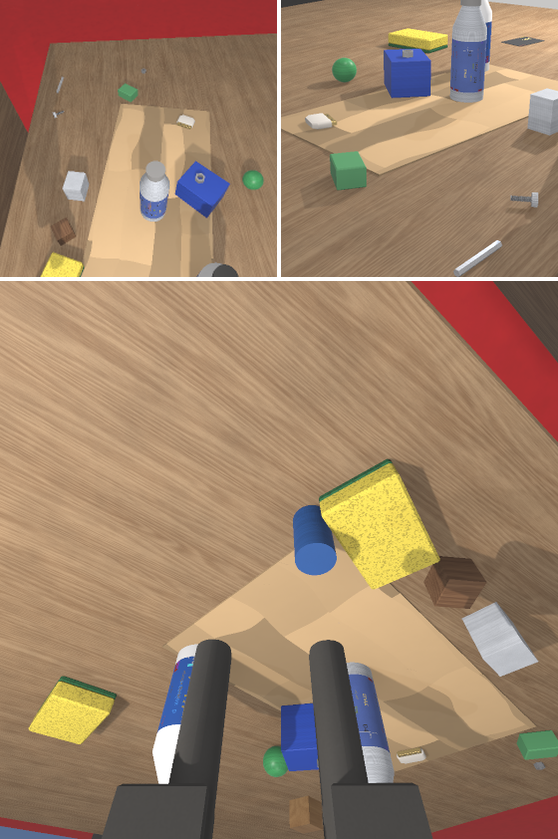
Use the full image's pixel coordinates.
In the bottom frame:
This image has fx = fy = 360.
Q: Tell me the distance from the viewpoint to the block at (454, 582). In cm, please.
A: Approximately 28.2 cm.
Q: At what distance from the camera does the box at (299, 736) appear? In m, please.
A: Approximately 0.422 m.
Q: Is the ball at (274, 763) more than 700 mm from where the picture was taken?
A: No.
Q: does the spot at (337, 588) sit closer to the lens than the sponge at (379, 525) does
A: No.
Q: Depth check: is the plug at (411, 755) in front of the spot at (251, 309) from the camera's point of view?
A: No.
